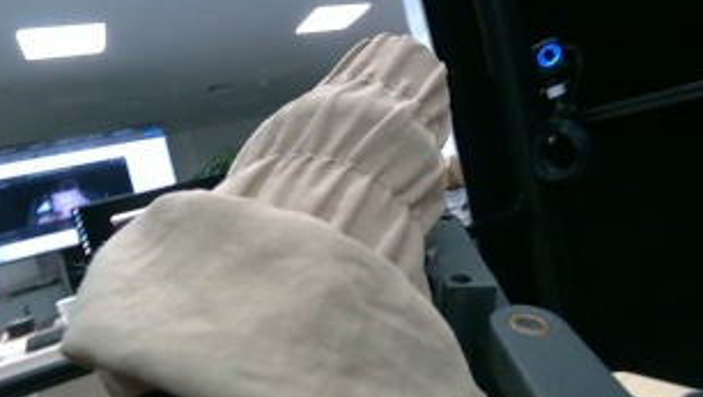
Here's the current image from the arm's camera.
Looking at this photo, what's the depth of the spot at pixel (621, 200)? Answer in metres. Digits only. 1.308
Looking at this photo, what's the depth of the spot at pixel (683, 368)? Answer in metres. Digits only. 1.240
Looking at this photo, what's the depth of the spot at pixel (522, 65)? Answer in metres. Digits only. 1.500
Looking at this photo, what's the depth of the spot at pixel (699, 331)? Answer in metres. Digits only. 1.194
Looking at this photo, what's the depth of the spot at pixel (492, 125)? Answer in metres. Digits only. 1.587
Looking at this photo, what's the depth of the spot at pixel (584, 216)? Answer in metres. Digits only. 1.400
